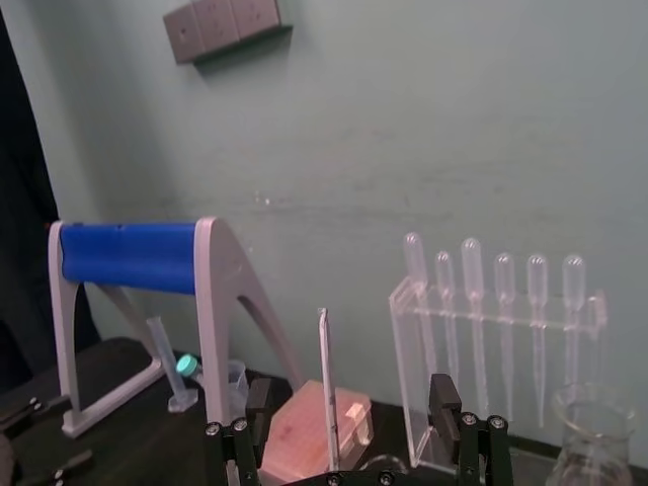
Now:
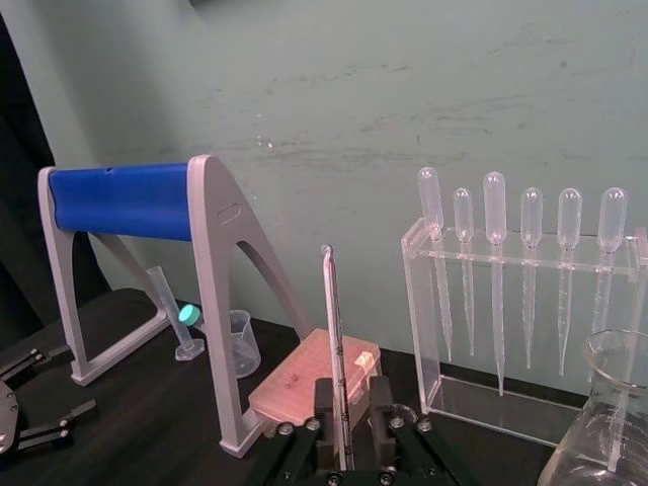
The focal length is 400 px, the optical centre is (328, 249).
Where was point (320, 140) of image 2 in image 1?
[315, 197]
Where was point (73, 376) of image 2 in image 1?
[64, 427]
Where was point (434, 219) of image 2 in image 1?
[419, 278]
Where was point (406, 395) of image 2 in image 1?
[395, 447]
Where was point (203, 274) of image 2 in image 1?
[204, 327]
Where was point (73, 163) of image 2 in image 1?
[77, 215]
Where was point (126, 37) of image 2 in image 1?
[136, 100]
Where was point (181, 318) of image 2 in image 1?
[179, 368]
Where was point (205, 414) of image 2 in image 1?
[197, 467]
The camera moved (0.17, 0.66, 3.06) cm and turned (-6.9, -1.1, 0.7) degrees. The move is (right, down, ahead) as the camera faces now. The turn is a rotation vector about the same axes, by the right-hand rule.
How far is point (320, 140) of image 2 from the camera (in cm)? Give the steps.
Match in image 1: (315, 197)
Lens distortion: small
Without the rotation = (315, 197) rotated by (6.9, 1.1, -0.7) degrees = (322, 147)
Parallax in y = 147 − 140 = 7 px, too small to triangulate
Depth by eye ≈ 70.9 cm
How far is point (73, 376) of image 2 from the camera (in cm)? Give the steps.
Match in image 1: (64, 427)
Lens distortion: small
Without the rotation = (64, 427) rotated by (6.9, 1.1, -0.7) degrees = (88, 373)
Parallax in x = 88 − 73 = 15 px
Pixels from centre = 88 − 328 = -240 px
Depth = (focal length × move right − pixels from centre × move ahead) ÷ parallax = (400 × 0.17 − (-240) × 3.06) ÷ 15 = (68 − (-734.4)) ÷ 15 = 802.4 ÷ 15 = 53.5 cm
